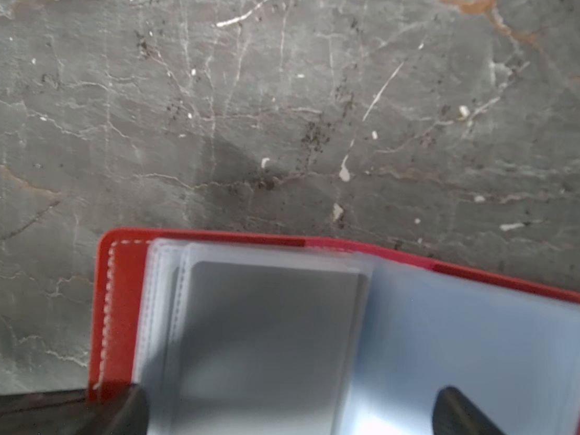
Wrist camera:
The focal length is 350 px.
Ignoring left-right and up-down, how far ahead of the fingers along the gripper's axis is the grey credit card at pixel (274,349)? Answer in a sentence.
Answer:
In the gripper's forward direction, the gap from the tips to the grey credit card at pixel (274,349) measures 0.012 metres.
